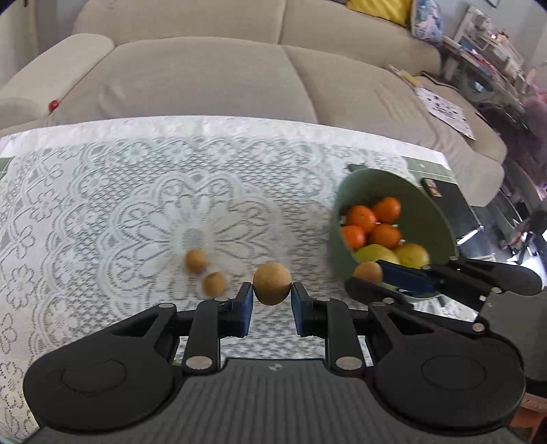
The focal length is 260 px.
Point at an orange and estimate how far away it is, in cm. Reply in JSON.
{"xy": [386, 210], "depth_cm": 34.4}
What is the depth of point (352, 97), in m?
0.657
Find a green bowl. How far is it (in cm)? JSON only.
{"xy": [422, 224], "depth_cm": 34.9}
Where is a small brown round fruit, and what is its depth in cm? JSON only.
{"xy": [272, 279], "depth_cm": 14.6}
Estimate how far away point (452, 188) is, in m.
0.501
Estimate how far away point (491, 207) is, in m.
1.159
